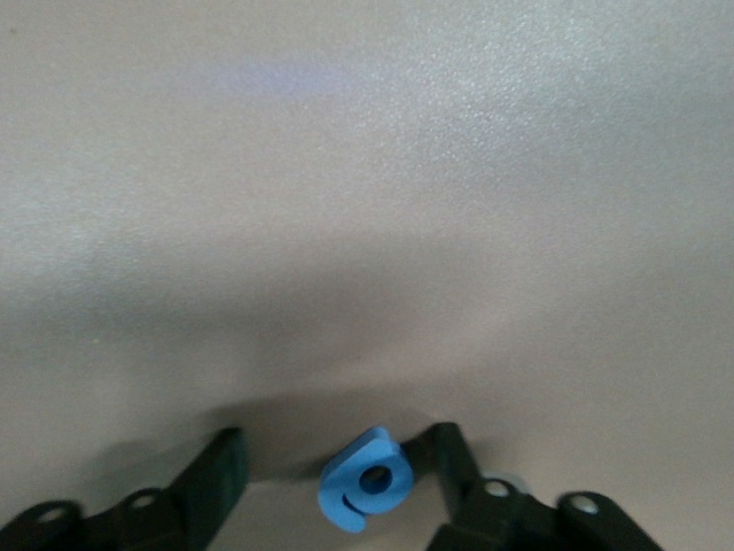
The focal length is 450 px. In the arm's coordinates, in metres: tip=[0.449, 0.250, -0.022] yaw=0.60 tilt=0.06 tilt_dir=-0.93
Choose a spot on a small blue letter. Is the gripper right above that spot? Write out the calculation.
Small blue letter: pixel (367, 481)
Going straight down, the gripper lands at: (340, 439)
Error right in the picture: about 0.010 m
Error up in the picture: about -0.005 m
Picture right, in the arm's axes = (cos(yaw), sin(yaw)) = (cos(0.60), sin(0.60)) = (0.825, 0.565)
Picture up, in the arm's axes = (-sin(yaw), cos(yaw)) = (-0.565, 0.825)
Move = error right * picture right + error up * picture up = 0.010 * (0.825, 0.565) + (-0.005) * (-0.565, 0.825) = (0.011, 0.002) m
New position = tip + move = (0.449, 0.250) + (0.011, 0.002) = (0.460, 0.252) m
Distance to move = sqrt(0.011^2 + 0.002^2) = 0.011 m
Lined up (within 0.02 m)? 0.011 < 0.02, so yes
